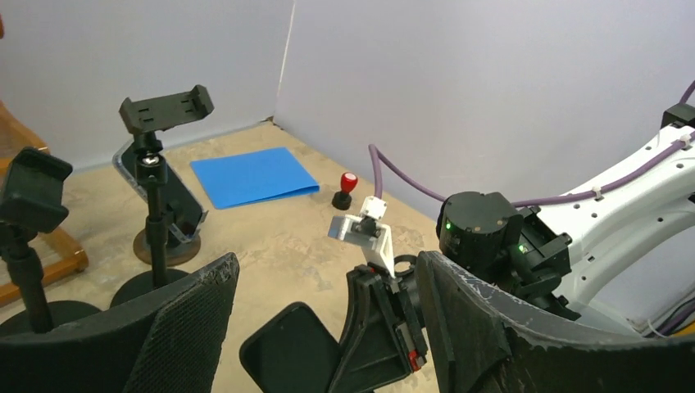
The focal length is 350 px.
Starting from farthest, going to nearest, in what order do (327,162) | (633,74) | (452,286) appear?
(327,162) → (633,74) → (452,286)

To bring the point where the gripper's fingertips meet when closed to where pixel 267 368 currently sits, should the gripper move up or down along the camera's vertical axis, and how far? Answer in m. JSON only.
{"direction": "down", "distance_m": 0.121}

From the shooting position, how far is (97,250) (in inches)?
19.59

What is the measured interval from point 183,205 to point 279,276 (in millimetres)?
179

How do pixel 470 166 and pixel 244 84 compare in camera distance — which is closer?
pixel 470 166

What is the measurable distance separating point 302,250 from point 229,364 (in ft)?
0.765

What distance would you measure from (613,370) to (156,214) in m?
0.407

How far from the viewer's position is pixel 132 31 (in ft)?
1.921

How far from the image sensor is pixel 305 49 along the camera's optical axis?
90.9 centimetres

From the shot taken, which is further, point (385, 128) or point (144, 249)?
point (385, 128)

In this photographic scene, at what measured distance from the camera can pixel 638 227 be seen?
1.336 feet

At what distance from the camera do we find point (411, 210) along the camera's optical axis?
83.3 centimetres

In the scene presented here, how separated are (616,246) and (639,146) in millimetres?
296

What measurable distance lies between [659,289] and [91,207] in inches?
40.29

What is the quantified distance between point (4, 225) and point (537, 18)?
0.780 m

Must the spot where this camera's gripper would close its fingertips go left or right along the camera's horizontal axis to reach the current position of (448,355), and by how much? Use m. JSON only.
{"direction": "right", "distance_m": 0.038}

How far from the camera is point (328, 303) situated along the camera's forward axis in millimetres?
545

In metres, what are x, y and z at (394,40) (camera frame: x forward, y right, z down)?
(0.775, 0.093, -0.353)

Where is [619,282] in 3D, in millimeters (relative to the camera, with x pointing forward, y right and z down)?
(699, 536, 165)

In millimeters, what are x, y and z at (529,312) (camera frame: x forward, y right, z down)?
(89, 45, 29)

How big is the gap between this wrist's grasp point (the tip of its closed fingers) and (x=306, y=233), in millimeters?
518

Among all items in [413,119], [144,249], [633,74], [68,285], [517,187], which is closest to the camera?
[68,285]

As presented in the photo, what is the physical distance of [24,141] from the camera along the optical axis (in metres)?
0.390

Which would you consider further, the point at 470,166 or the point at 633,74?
the point at 470,166

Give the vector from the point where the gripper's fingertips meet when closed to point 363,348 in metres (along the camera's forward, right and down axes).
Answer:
(0.174, 0.018, 0.111)

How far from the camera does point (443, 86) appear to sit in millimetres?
755

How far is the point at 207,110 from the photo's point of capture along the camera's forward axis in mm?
326
